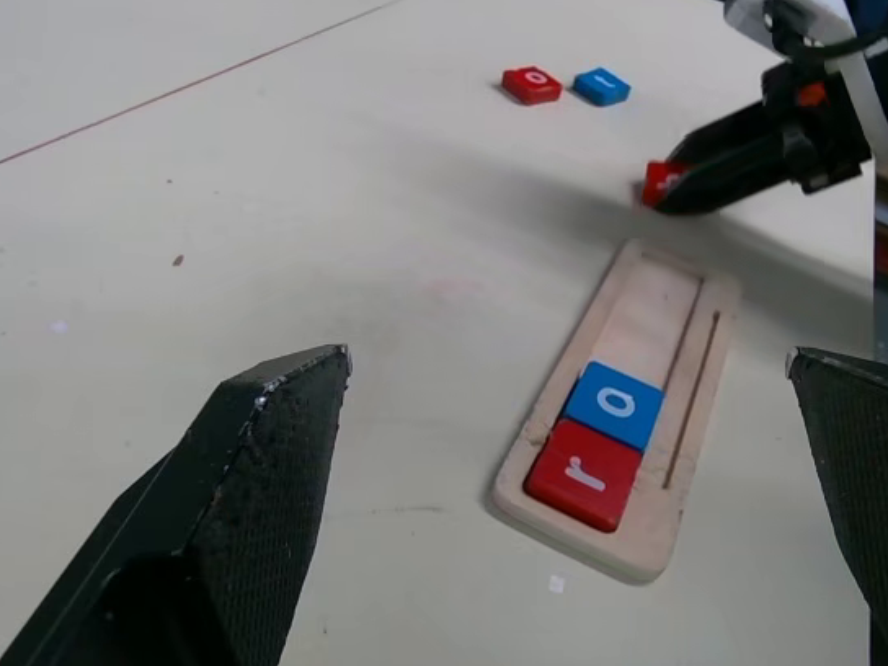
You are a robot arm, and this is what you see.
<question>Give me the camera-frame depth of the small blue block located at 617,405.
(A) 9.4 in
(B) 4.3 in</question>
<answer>(A) 9.4 in</answer>
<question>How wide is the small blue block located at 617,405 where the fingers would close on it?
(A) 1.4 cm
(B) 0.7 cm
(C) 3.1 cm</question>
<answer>(C) 3.1 cm</answer>
